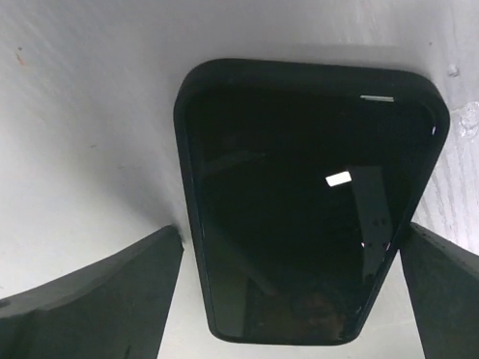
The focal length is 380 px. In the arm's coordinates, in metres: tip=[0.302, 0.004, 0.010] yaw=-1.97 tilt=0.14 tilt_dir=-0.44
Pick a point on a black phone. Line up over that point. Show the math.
Black phone: pixel (307, 160)
Spot straight below the gripper: (289, 230)
Gap right in the image ≈ 0.006 m
Gap up in the image ≈ 0.043 m
Image right, in the arm's axes = (cos(yaw), sin(yaw)) = (cos(-1.97), sin(-1.97)) = (-0.389, -0.921)
Image up, in the arm's axes = (-sin(yaw), cos(yaw)) = (0.921, -0.389)
Move = gap right · image right + gap up · image up = 0.006 · (-0.389, -0.921) + 0.043 · (0.921, -0.389) = (0.037, -0.022) m
Target = tip + move = (0.302, 0.004) + (0.037, -0.022) = (0.339, -0.018) m
Distance to move = √(0.037² + (-0.022)²) = 0.043 m
Lined up already (within 0.02 m)? 0.043 ≥ 0.02, so no
